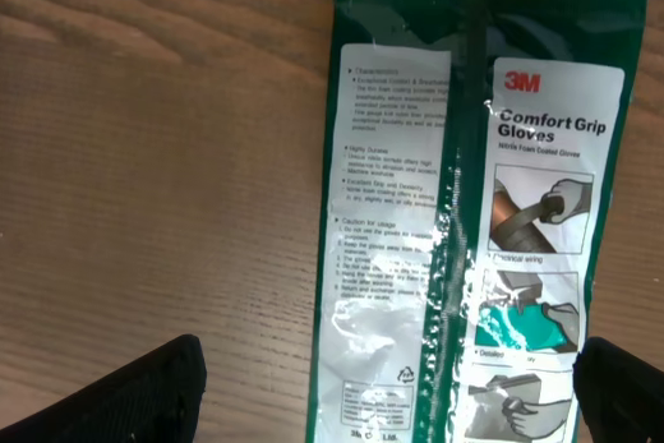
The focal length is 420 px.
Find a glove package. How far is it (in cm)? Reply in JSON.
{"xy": [483, 70], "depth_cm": 18.0}
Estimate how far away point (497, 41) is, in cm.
18.0
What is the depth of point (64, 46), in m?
0.196
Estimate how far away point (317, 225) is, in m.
0.204
